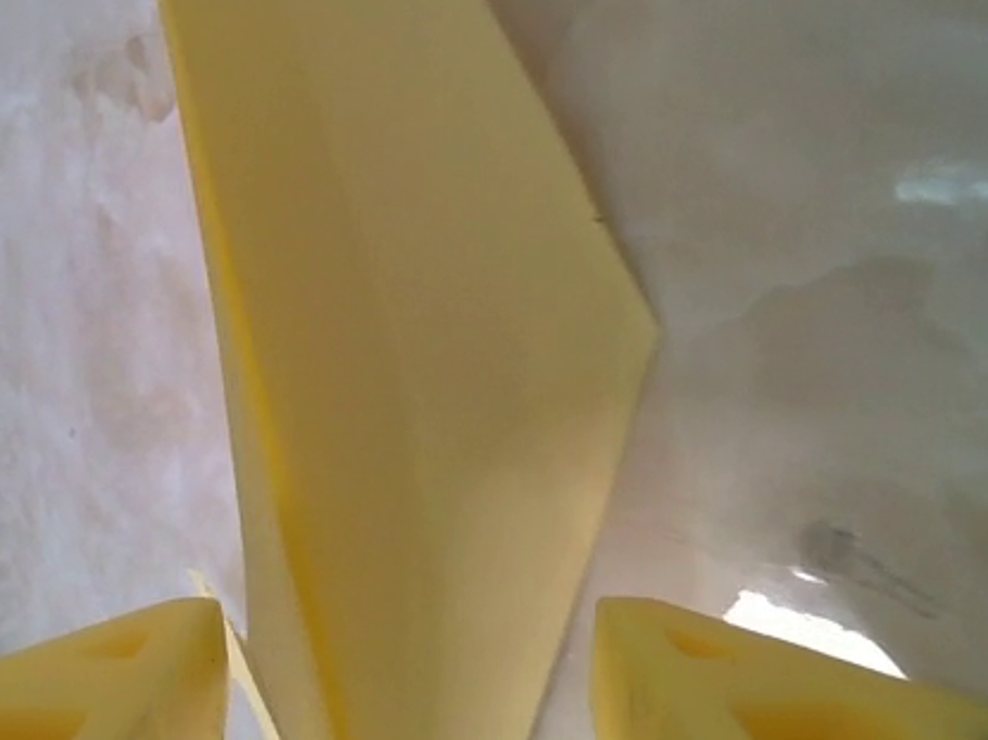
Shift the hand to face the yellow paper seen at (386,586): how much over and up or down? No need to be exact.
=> Left by 2 millimetres; up by 11 millimetres.
